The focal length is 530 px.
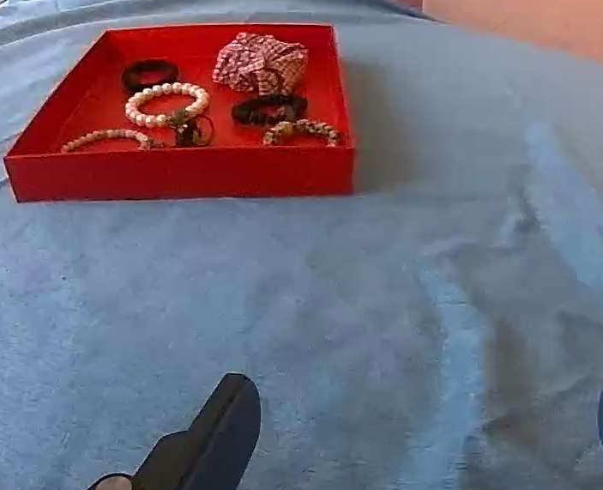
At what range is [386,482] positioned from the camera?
187 millimetres

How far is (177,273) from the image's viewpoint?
0.282 metres

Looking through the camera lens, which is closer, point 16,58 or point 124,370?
point 124,370

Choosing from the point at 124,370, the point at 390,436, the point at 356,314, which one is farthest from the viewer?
the point at 356,314

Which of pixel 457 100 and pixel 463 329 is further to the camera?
pixel 457 100

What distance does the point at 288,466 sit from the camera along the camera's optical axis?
196mm

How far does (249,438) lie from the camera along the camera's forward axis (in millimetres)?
106

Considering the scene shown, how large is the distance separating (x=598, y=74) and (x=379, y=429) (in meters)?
0.520

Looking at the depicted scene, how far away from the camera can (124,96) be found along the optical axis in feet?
1.445

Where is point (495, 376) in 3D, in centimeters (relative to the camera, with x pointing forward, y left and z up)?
(21.6, -8.4, -5.9)

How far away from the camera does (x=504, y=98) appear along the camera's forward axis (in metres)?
0.451

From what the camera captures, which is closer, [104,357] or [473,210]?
[104,357]

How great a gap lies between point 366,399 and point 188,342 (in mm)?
88

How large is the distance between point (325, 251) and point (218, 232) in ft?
0.213

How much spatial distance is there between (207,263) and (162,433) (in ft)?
0.339

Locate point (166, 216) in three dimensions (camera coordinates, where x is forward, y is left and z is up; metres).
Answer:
(0.319, 0.084, 0.017)

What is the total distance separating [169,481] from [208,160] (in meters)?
0.256

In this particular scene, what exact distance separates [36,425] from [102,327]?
61 millimetres

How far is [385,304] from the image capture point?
0.859 feet

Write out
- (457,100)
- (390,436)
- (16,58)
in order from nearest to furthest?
1. (390,436)
2. (457,100)
3. (16,58)

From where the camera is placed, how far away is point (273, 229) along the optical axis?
1.019ft

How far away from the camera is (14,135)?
397 millimetres

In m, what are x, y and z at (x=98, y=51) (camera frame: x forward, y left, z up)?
(0.464, 0.207, 0.182)
